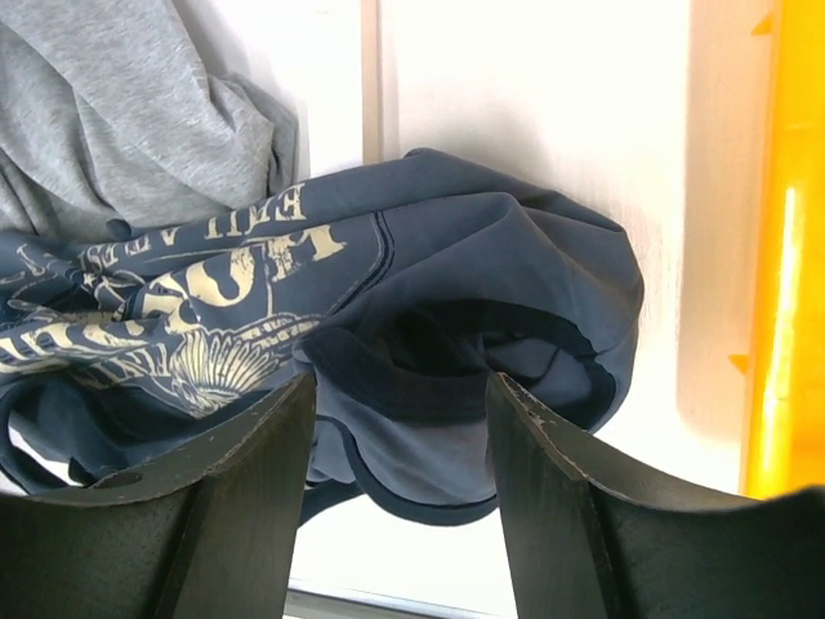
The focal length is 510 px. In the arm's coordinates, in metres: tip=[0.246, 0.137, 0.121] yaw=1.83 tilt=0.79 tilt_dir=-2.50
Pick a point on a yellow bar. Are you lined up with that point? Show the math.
Yellow bar: pixel (786, 377)
Spot straight below the gripper: (461, 338)
Offset right in the image: about 0.113 m
Offset up in the image: about -0.001 m
Image right, in the arm's axes = (cos(yaw), sin(yaw)) = (cos(1.83), sin(1.83)) = (-0.256, 0.967)
Image up, in the arm's axes = (-sin(yaw), cos(yaw)) = (-0.967, -0.256)
Move = offset right * image right + offset up * image up = 0.113 * (-0.256, 0.967) + (-0.001) * (-0.967, -0.256) = (-0.028, 0.110) m
Target = tip + move = (0.246, 0.137) + (-0.028, 0.110) = (0.218, 0.247) m
Distance to move = sqrt((-0.028)^2 + 0.110^2) = 0.114 m
Lined up (within 0.02 m)? 0.114 >= 0.02, so no
